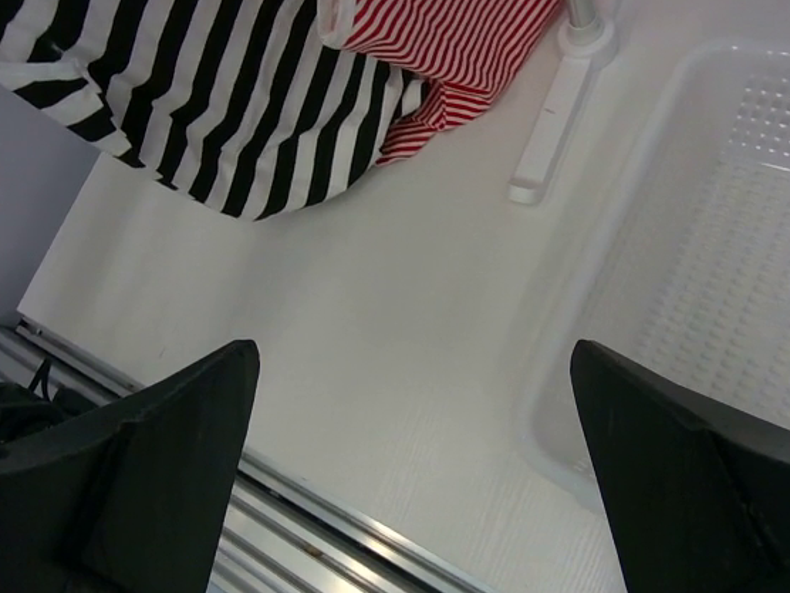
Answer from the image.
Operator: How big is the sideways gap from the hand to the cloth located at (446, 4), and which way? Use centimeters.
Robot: right: 2.8 cm
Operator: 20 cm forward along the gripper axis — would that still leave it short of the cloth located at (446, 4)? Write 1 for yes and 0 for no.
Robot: 1
